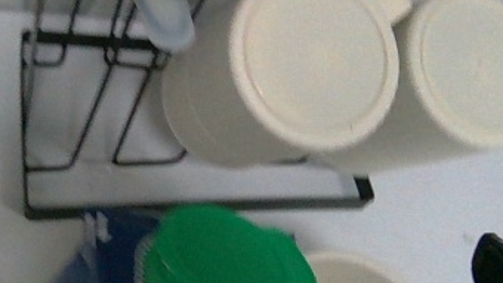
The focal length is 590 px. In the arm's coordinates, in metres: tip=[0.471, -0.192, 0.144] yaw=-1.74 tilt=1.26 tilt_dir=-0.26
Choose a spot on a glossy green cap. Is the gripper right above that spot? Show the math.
Glossy green cap: pixel (224, 277)
Where the gripper would land: (186, 276)
Error right in the image ≈ 0.008 m
Error up in the image ≈ 0.000 m
Image right, in the arm's axes = (cos(yaw), sin(yaw)) = (cos(-1.74), sin(-1.74)) = (-0.168, -0.986)
Image up, in the arm's axes = (-sin(yaw), cos(yaw)) = (0.986, -0.168)
Move = error right × image right + error up × image up = 0.008 × (-0.168, -0.986) + 0.000 × (0.986, -0.168) = (-0.001, -0.008) m
Goal = tip + move = (0.471, -0.192) + (-0.001, -0.008) = (0.470, -0.200) m
Distance to move = √((-0.001)² + (-0.008)²) = 0.008 m
Lined up (within 0.02 m)? 0.008 < 0.02, so yes
